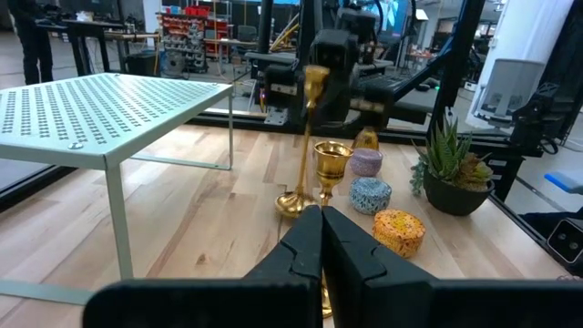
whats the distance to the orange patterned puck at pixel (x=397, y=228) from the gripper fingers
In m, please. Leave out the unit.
0.285
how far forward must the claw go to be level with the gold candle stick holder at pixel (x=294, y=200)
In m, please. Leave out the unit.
0.297
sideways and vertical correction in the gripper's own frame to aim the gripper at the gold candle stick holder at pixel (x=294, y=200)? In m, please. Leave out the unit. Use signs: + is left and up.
+0.010, -0.142
